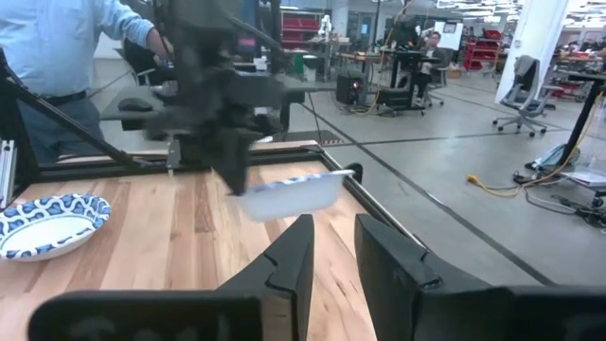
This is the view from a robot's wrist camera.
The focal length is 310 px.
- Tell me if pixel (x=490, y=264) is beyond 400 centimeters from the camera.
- No
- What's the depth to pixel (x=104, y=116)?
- 102.8 centimeters
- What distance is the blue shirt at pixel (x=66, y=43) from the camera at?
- 120.2 centimeters
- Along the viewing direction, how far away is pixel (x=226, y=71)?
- 35.3 centimeters
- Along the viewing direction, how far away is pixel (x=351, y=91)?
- 507.5 centimeters
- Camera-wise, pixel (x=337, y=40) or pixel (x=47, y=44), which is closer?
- Pixel (x=47, y=44)
